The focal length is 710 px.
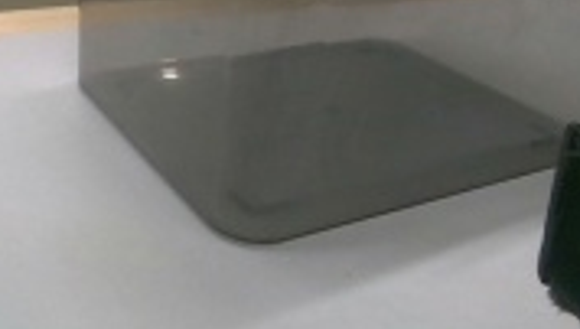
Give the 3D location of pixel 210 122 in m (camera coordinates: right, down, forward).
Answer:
(-0.029, -0.015, 0.249)

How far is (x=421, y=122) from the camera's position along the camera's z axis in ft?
0.912

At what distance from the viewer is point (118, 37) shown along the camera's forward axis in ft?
0.973

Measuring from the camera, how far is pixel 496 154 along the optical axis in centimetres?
32.0

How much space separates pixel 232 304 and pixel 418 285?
68 mm

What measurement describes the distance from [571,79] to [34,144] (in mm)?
231

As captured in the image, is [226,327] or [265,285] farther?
[265,285]

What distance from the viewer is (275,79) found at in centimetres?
22.9

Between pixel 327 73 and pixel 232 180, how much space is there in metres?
0.049

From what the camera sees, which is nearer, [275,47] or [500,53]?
[275,47]

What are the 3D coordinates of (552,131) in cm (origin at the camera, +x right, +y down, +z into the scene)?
(11.2, -1.5, 33.8)

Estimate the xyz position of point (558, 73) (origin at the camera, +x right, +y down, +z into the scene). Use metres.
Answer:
(0.108, -0.038, 0.317)

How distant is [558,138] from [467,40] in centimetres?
9.7

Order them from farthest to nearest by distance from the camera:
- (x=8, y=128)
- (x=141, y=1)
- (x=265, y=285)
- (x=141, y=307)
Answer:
(x=8, y=128)
(x=141, y=1)
(x=265, y=285)
(x=141, y=307)

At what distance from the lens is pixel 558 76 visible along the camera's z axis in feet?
1.043

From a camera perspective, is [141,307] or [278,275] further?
[278,275]

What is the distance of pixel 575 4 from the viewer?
0.980 ft

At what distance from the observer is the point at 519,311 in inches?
10.24

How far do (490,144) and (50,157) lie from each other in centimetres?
18.3

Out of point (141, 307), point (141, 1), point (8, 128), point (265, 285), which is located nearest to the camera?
point (141, 307)

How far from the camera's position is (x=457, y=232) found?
0.294 m

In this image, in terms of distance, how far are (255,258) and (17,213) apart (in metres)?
0.089

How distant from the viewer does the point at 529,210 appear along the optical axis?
320 mm
